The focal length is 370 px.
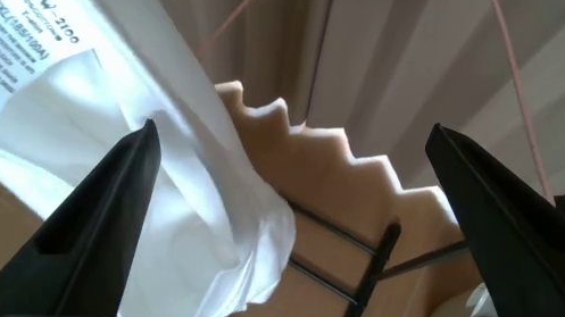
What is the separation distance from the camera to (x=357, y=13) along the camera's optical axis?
83.2 cm

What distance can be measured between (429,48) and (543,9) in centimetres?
22.4

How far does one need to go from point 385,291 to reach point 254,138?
26.43 inches

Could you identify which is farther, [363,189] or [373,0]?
[363,189]

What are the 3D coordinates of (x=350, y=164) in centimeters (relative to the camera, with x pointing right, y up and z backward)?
(24.1, -2.0, -131.7)

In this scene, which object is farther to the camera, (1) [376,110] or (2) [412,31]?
(1) [376,110]

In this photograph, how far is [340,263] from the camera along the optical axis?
46.61 inches

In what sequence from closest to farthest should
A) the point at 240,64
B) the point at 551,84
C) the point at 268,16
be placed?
1. the point at 551,84
2. the point at 268,16
3. the point at 240,64

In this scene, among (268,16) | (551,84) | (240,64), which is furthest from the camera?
(240,64)

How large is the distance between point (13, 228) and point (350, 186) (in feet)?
3.78

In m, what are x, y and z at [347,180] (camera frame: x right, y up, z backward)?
(0.225, -0.075, -1.293)

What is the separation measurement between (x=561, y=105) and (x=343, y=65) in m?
0.49

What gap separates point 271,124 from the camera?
1361mm

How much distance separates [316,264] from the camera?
1.18m

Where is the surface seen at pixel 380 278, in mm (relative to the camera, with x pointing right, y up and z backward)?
(277, -342, -1057)

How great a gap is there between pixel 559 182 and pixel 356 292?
62.4 centimetres

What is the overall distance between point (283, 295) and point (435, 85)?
29.36 inches

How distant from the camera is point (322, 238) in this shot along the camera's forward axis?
1.21 meters

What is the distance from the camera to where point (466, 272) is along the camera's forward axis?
1.19m

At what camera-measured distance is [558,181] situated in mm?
949

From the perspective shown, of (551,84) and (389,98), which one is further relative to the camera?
(389,98)

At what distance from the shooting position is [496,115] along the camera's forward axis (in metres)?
0.86

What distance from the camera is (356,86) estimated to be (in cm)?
108.6
